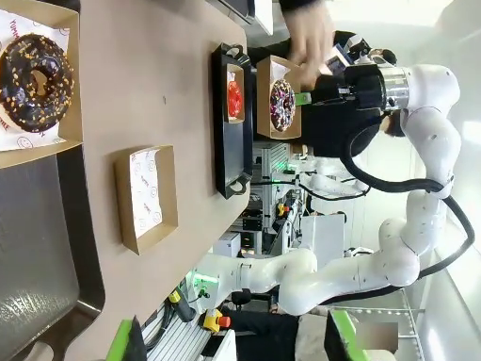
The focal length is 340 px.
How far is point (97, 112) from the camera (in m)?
0.391
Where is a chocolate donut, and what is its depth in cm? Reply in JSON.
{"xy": [33, 108], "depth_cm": 24.4}
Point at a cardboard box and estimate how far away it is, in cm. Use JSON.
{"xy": [57, 17], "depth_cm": 26.8}
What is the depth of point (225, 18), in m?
0.820
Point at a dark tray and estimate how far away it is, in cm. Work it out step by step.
Position in the image: (233, 138)
Edge pixels: (230, 46), (235, 194)
Size in pixels = sqrt((235 - 230)^2 + (194 - 46)^2) = 148 px
True size ≈ 40.9 cm
Distance = focal length * true size / size in pixels = 340 * 40.9 / 148 = 94.0 cm
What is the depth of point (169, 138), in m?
0.586
